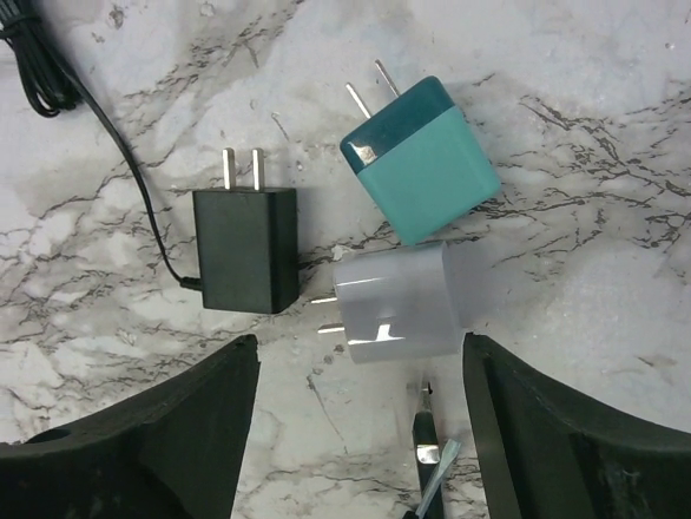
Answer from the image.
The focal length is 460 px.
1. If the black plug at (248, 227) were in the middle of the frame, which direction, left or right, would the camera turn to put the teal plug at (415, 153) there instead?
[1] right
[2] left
[1] right
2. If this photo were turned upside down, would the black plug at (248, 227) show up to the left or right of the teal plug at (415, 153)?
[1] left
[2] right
[2] right
